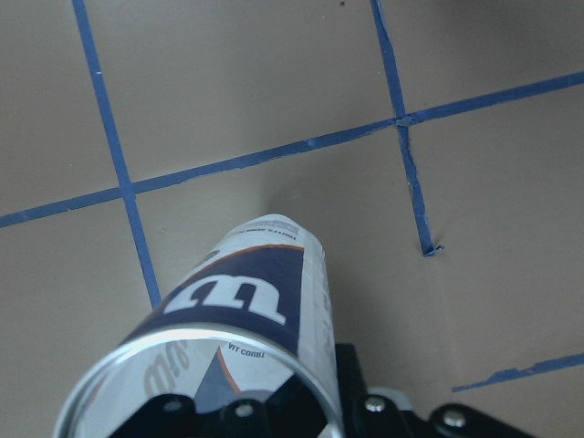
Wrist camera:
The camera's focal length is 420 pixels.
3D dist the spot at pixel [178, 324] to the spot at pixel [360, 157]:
261 millimetres
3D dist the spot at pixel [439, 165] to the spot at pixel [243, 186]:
169 millimetres
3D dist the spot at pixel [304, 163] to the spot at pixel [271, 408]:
270 millimetres
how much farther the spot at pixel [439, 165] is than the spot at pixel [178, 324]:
227 millimetres
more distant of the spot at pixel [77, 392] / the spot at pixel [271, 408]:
The spot at pixel [77, 392]
